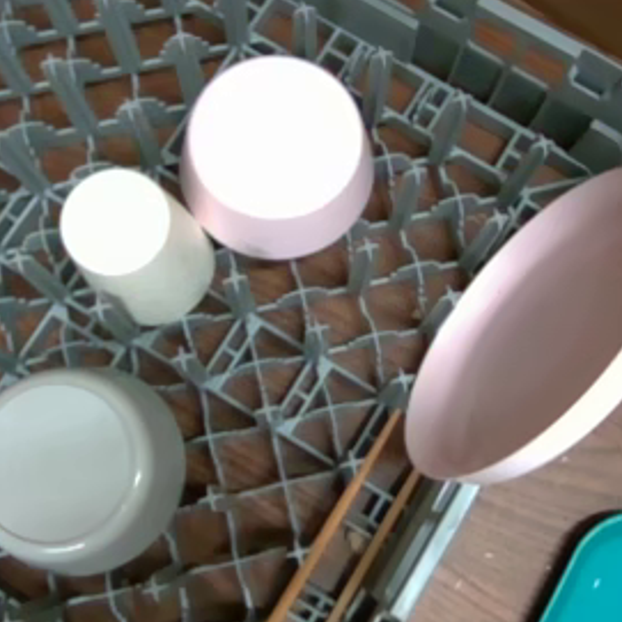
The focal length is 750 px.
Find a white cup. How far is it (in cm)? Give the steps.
Position in the image: (136, 246)
Endpoints: (97, 288), (177, 199)
Span in pixels = √((177 - 97)² + (288 - 199)²) = 120 px
Actual span ≈ 6.2 cm
Depth = focal length × actual span / span in pixels = 750 × 6.2 / 120 = 38.8 cm
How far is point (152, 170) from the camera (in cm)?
49.3
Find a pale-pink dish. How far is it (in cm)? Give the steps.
Position in the image: (281, 157)
Endpoints: (277, 56), (277, 260)
Span in pixels = 260 - 56 = 204 px
Actual span ≈ 11.5 cm
Depth = focal length × actual span / span in pixels = 750 × 11.5 / 204 = 42.3 cm
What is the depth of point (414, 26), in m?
0.472
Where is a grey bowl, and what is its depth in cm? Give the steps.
Position in the image: (74, 471)
Endpoints: (72, 370), (72, 574)
Span in pixels = 574 - 370 = 204 px
Actual span ≈ 10.4 cm
Depth = focal length × actual span / span in pixels = 750 × 10.4 / 204 = 38.2 cm
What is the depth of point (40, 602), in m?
0.438
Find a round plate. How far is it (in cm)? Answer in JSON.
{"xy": [554, 324], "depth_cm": 39.3}
